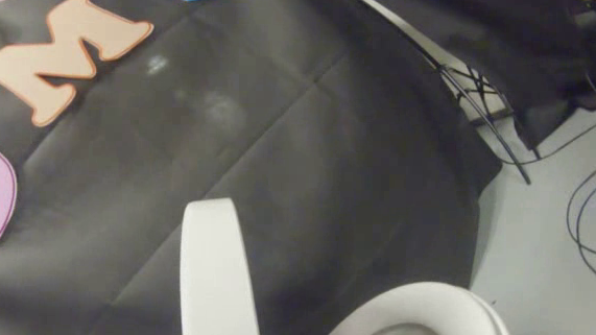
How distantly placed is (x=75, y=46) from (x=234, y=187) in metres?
0.602

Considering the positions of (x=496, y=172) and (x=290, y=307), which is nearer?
(x=290, y=307)

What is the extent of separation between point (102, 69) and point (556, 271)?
4.123ft

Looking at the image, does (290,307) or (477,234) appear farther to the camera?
(477,234)

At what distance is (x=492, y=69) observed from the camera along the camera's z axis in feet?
3.057

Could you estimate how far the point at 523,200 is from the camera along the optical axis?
3.232 ft

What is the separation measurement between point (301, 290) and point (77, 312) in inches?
20.32

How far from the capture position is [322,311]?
71.2 cm

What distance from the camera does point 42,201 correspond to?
609mm

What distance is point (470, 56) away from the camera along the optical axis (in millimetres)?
939

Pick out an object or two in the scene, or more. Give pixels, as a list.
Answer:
- toilet lid [216, 302]
- floor [578, 333]

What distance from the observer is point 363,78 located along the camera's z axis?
0.871 m

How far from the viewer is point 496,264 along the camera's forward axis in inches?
34.08

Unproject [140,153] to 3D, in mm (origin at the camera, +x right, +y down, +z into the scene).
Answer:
(-339, -51, 701)

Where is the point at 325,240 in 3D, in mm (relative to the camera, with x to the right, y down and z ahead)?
(62, 184, 746)

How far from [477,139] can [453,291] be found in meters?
0.966

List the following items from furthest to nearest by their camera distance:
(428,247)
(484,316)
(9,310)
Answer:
(428,247) → (9,310) → (484,316)

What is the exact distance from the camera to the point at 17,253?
560 mm
